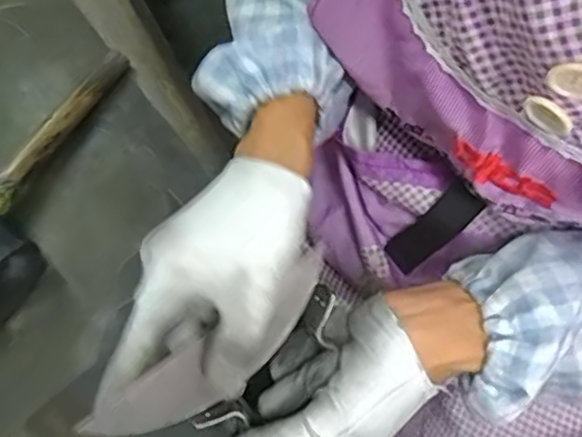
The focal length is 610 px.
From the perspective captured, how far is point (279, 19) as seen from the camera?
0.355m

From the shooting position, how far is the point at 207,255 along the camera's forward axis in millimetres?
280

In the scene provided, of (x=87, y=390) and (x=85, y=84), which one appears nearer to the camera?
(x=87, y=390)

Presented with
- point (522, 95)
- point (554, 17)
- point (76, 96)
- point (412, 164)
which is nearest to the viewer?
point (554, 17)

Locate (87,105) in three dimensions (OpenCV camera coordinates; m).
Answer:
(-0.164, -0.091, 0.466)

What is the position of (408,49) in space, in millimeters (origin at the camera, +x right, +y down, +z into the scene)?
(56, -83, 295)

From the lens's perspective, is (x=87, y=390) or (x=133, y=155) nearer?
(x=87, y=390)

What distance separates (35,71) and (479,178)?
0.383 m

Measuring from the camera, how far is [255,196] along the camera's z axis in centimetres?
29.4

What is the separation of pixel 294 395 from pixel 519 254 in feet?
0.469

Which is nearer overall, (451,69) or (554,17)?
(554,17)

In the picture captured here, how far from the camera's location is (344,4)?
11.68 inches

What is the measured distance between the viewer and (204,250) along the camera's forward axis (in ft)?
0.920

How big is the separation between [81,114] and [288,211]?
0.815 feet

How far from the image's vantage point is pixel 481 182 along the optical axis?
1.095ft

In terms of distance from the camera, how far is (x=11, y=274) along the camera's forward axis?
15.46 inches

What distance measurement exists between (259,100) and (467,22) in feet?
0.412

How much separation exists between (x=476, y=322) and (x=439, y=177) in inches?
3.66

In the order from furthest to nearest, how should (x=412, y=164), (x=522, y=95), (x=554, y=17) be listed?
(x=412, y=164) > (x=522, y=95) > (x=554, y=17)

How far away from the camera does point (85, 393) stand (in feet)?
1.383

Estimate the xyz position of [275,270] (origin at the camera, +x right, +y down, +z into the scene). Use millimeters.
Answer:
(-8, 22, 286)

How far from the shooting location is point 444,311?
0.349m

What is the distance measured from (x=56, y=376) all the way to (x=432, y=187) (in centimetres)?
28.6
